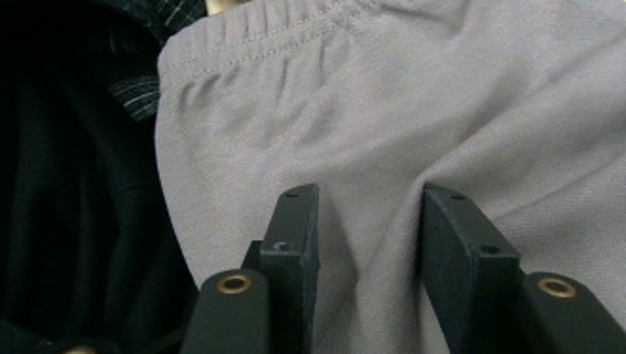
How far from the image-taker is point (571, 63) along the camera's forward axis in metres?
0.117

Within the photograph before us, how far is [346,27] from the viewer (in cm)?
15.6

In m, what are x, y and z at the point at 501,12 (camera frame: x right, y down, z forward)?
(0.065, -0.056, 0.139)

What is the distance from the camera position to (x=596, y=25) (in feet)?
0.424

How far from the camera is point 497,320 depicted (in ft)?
0.227

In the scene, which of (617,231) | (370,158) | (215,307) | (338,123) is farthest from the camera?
(338,123)

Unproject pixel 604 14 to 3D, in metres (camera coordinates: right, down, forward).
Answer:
(0.094, -0.053, 0.129)

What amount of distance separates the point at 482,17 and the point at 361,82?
0.154ft

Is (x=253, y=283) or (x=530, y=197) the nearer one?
(x=253, y=283)

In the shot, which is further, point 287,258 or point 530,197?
point 530,197

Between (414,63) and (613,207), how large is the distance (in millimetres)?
80

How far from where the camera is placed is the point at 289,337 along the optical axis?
73 mm

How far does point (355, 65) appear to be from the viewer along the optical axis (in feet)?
0.498

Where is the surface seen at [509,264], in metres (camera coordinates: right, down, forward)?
(0.033, 0.015, 0.067)

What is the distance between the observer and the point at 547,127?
0.330ft

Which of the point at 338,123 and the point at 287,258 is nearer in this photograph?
the point at 287,258

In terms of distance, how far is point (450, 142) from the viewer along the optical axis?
0.370 feet

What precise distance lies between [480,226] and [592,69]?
0.063 metres

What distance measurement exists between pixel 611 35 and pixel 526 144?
0.061m

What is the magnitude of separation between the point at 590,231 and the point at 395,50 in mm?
89

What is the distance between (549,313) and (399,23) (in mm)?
120

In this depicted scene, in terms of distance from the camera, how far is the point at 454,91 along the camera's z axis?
0.444 feet

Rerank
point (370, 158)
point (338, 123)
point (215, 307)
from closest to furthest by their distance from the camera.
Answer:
point (215, 307) → point (370, 158) → point (338, 123)
